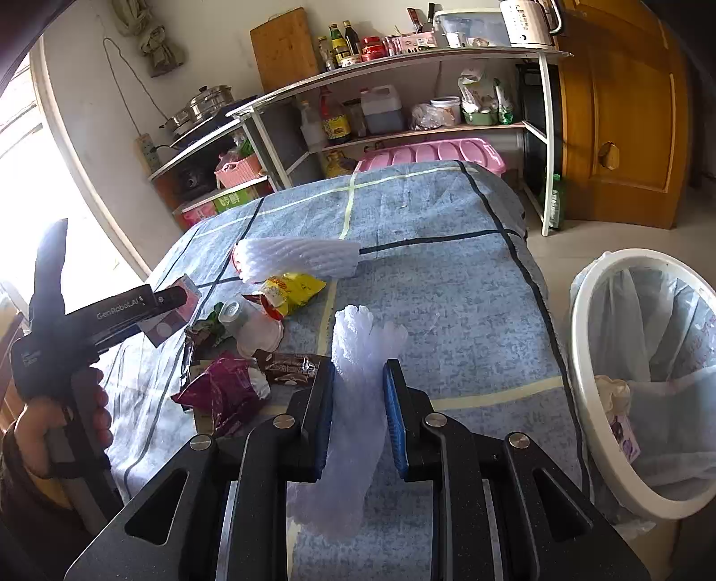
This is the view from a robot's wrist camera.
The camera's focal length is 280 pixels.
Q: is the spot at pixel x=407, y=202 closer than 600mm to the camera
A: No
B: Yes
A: B
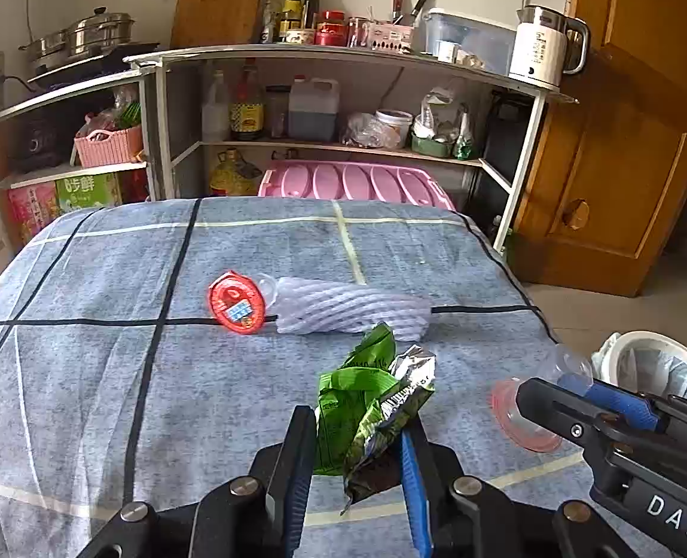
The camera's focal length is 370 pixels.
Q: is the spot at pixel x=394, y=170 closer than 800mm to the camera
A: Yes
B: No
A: B
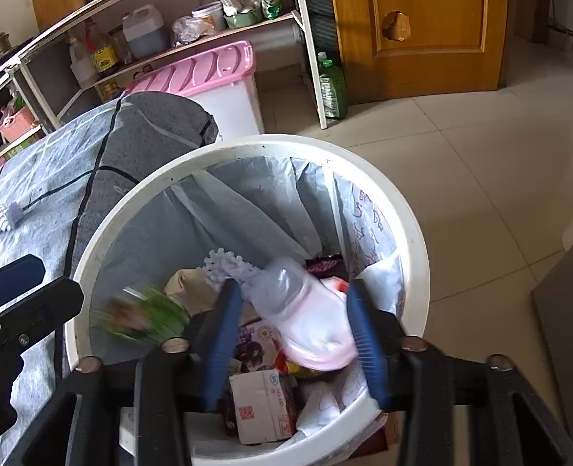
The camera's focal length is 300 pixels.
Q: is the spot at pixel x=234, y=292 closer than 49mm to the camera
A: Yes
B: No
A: B
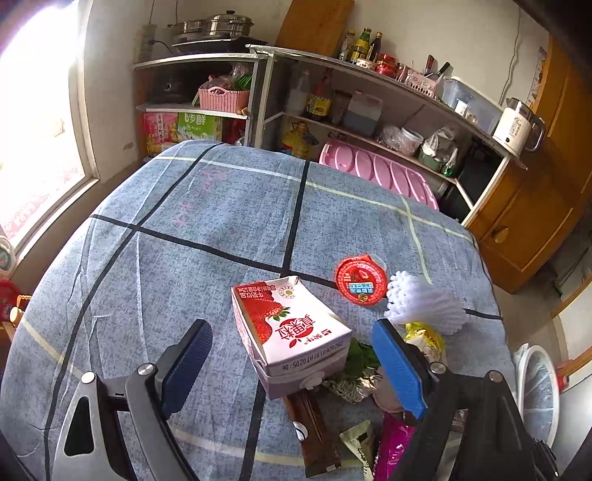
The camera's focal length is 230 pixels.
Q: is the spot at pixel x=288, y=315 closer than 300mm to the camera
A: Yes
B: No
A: A
